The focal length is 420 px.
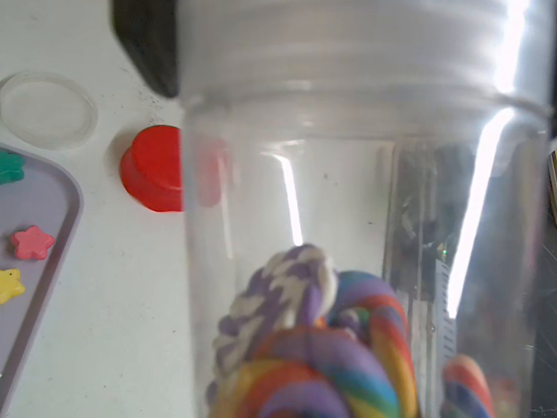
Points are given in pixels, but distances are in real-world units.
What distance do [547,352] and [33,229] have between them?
0.616 metres

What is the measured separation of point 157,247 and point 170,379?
0.102m

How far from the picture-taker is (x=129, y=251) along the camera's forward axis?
1.192 ft

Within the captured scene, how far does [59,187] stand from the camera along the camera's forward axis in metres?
0.362

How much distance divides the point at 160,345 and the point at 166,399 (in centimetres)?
3.8

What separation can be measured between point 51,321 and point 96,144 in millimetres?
147

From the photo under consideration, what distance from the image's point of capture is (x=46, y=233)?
329 mm

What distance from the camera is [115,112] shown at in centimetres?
41.9

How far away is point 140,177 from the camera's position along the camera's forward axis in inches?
14.59

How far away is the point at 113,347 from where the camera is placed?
32.4 cm

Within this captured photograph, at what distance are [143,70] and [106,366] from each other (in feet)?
0.935

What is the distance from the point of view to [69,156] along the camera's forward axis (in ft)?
1.245

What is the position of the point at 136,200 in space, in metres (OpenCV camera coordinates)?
(-0.116, -0.005, 0.386)

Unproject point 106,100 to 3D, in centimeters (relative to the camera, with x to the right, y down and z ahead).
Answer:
(-15.0, -9.1, 42.1)

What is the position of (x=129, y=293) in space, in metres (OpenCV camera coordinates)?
(-0.111, 0.063, 0.347)

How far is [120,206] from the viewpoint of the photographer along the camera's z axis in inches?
14.90

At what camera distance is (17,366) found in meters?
0.294
